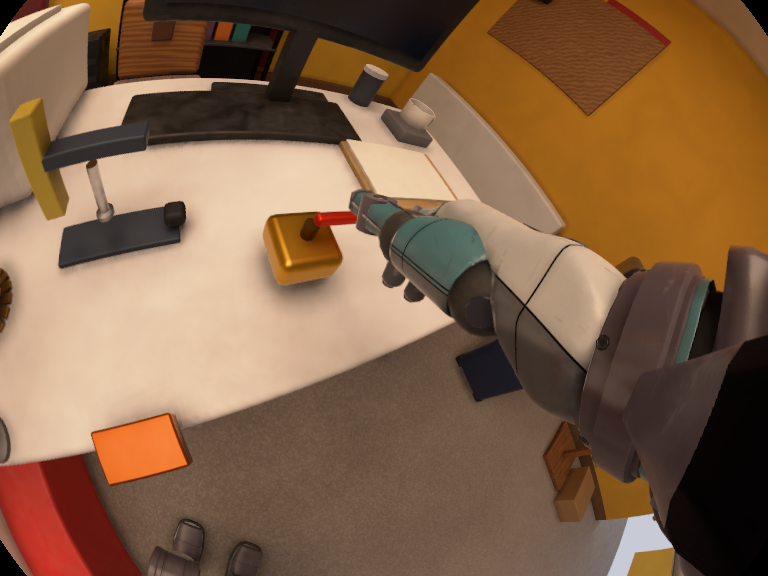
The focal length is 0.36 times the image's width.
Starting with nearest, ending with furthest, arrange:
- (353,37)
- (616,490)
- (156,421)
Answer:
(156,421)
(353,37)
(616,490)

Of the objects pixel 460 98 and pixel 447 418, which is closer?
pixel 447 418

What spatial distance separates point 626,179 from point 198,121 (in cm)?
204.9

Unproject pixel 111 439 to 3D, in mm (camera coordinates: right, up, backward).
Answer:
(-229, -127, -125)

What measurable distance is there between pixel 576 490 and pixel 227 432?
214.1 cm

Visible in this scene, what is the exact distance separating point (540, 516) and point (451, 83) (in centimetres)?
343.0

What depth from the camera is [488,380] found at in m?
1.240

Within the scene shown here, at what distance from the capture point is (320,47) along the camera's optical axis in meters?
1.645

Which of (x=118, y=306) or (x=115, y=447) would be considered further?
(x=118, y=306)

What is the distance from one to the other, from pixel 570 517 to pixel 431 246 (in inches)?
92.21

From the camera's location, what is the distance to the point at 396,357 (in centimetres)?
123.1

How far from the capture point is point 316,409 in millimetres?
941

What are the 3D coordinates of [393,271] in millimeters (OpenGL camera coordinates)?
(7, 13, -213)

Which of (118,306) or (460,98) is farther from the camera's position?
(460,98)

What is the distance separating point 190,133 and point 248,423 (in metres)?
0.867

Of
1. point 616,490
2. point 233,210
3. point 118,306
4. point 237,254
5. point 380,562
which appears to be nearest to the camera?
point 118,306

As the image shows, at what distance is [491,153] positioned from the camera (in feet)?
5.617

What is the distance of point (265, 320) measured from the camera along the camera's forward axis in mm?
298

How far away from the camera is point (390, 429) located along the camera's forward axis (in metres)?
1.047

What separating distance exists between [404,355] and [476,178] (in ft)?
4.601

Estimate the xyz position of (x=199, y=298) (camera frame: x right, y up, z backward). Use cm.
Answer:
(-20.8, -1.2, -26.5)

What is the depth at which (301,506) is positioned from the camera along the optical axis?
2.385 ft

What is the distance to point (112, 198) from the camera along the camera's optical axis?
0.770 feet
